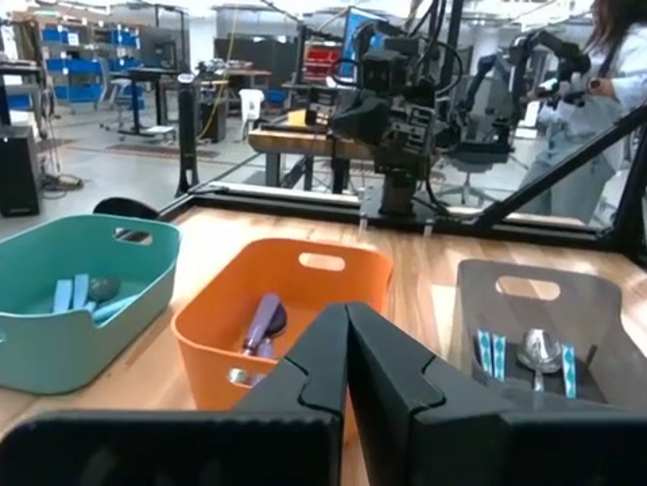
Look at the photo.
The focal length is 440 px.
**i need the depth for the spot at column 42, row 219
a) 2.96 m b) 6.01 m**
a) 2.96 m

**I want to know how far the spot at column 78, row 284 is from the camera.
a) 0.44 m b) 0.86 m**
a) 0.44 m

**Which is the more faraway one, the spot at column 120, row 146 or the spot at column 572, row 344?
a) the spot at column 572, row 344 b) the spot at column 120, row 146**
b) the spot at column 120, row 146

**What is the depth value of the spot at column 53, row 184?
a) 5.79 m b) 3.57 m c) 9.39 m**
b) 3.57 m

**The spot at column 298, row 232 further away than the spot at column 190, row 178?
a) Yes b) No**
b) No

